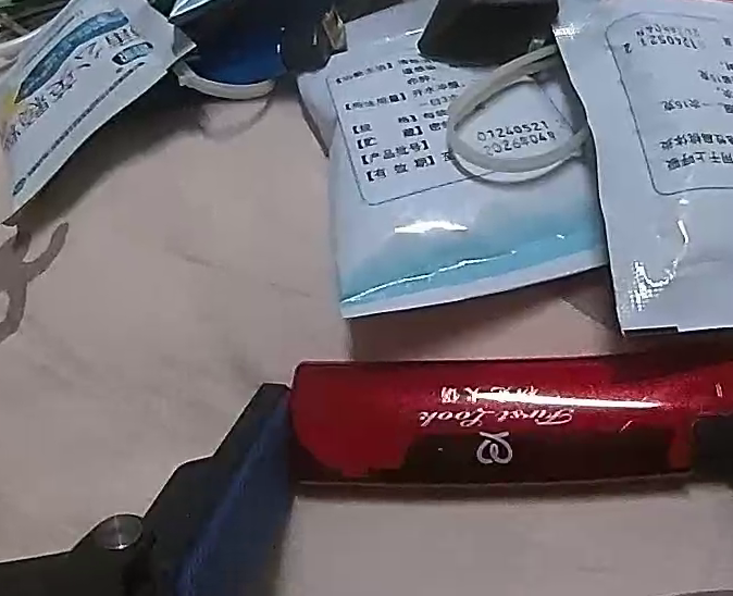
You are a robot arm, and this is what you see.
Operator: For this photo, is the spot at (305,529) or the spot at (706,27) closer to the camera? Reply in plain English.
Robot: Looks like the spot at (305,529).
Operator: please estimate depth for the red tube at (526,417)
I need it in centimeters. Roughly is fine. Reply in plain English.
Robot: 10 cm from the camera.
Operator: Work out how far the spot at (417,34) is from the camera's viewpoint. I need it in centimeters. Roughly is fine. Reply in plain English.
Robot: Roughly 16 cm.
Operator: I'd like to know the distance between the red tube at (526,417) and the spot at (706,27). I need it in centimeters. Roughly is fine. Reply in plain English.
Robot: It's about 10 cm.
